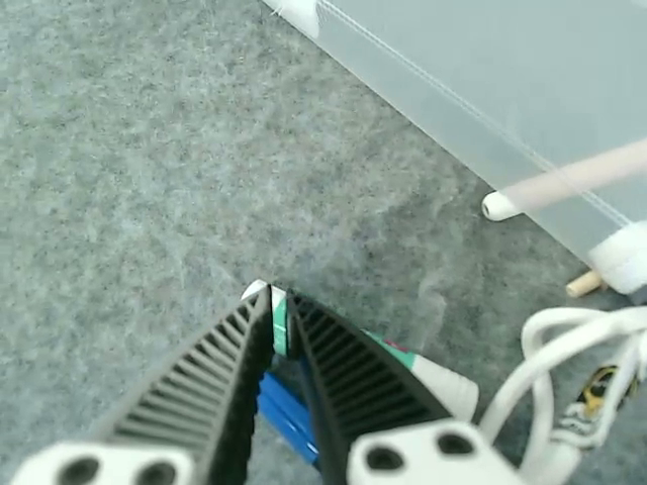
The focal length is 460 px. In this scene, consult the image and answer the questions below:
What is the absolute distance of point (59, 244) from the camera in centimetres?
18.0

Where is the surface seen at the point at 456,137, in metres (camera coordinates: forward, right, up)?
(0.180, 0.053, 0.043)

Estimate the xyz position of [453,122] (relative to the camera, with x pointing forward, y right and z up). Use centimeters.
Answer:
(18.0, 5.1, 4.9)

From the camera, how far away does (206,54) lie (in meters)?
0.206

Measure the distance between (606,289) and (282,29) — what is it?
0.169 metres

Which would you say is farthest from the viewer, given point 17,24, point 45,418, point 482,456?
point 17,24

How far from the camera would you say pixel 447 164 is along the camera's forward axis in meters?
0.178

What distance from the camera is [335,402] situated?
0.087 metres

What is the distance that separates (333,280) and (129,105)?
120mm

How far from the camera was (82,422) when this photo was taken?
15.4 cm

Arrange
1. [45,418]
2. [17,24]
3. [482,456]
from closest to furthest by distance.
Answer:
[482,456]
[45,418]
[17,24]

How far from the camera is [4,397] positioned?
159 millimetres

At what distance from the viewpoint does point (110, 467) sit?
0.068 metres

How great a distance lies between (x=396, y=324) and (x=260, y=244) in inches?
2.32

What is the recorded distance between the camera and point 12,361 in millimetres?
163

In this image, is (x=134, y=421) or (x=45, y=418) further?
(x=45, y=418)

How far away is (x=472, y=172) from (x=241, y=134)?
95mm

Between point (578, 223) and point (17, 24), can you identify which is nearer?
point (578, 223)

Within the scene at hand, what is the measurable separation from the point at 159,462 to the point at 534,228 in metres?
0.146

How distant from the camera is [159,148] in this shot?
0.192 m

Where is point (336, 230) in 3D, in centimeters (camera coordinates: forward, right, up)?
(17.3, 0.5, 0.6)

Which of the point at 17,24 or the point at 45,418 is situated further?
the point at 17,24
